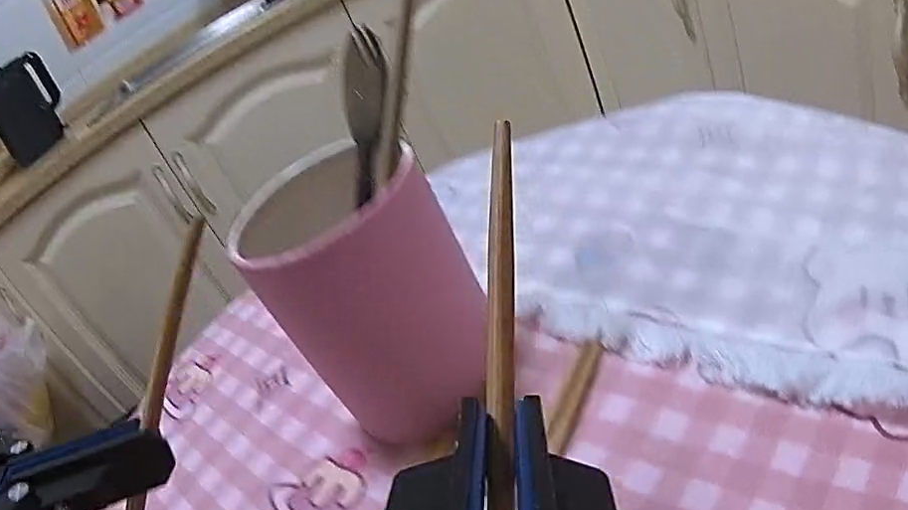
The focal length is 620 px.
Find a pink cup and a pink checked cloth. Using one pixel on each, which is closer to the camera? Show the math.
Pink cup: at (376, 292), depth: about 21.0 cm
Pink checked cloth: at (890, 499), depth: about 16.2 cm
Comparison: 16.2 < 21.0
Closer: pink checked cloth
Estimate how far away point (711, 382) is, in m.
0.228
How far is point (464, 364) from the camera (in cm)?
24.6
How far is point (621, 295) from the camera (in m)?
0.281
